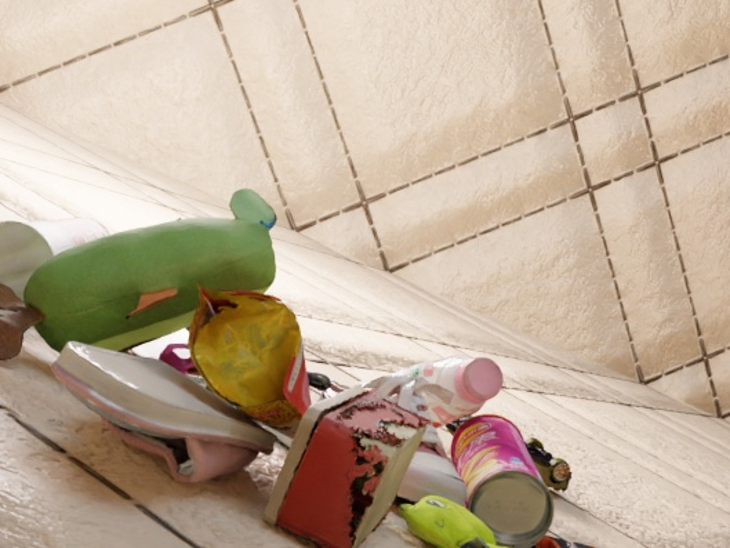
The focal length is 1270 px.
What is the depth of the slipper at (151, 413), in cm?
83.8
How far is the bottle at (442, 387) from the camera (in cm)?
120.9
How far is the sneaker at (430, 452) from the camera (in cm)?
108.0
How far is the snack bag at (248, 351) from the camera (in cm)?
90.8
